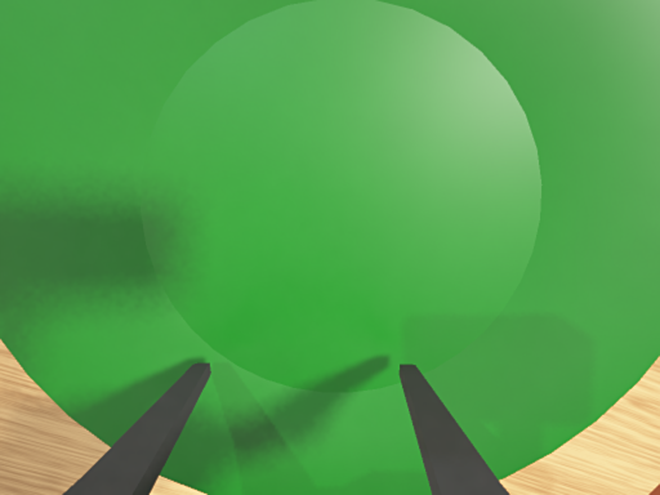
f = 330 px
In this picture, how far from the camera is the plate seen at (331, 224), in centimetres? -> 11.0 centimetres.
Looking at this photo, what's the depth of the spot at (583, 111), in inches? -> 3.8 inches.
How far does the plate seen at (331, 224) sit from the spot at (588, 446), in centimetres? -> 15.7 centimetres.
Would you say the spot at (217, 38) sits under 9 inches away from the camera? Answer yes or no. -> Yes.
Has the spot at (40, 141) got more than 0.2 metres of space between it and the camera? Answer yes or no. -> No.
